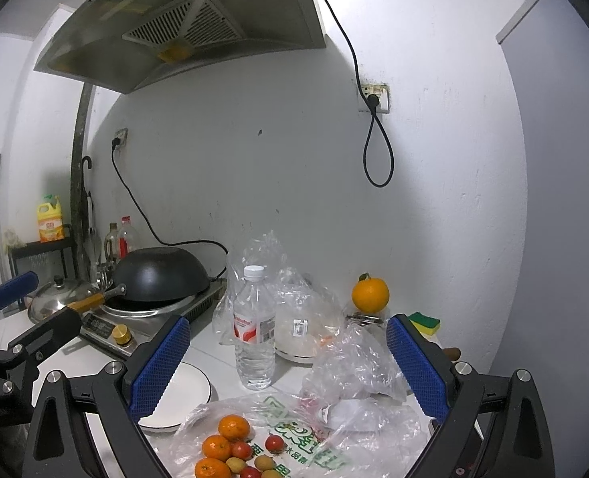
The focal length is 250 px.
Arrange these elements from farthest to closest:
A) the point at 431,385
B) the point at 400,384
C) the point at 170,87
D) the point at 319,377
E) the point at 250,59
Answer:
the point at 170,87 > the point at 250,59 > the point at 319,377 > the point at 400,384 > the point at 431,385

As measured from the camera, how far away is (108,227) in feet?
2.923

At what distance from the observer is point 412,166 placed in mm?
602

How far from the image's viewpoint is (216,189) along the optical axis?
0.744 m

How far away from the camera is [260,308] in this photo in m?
0.367

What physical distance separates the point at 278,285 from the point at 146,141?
777 millimetres

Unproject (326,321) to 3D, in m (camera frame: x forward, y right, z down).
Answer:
(0.472, 0.065, 0.164)

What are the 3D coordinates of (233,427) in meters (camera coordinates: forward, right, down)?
(0.252, -0.081, 0.253)

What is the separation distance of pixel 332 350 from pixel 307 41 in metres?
0.798

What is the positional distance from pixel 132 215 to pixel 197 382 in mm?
775

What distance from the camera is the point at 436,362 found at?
7.2 cm

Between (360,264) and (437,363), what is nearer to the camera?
(437,363)

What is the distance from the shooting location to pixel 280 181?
0.694 metres

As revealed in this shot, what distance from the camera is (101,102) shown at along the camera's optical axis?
834mm

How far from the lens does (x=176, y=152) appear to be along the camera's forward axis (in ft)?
2.493

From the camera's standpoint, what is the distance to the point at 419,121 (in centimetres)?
57.7

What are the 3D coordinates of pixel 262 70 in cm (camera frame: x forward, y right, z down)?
(65.5, -9.9, -54.3)

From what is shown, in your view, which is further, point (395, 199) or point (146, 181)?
point (146, 181)

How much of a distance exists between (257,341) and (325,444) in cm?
19.5

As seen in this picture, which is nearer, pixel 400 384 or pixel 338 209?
pixel 400 384

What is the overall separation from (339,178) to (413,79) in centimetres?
40.0

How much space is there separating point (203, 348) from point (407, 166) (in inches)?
27.38

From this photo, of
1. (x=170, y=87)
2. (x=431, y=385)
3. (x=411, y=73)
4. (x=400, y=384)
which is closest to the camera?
(x=431, y=385)
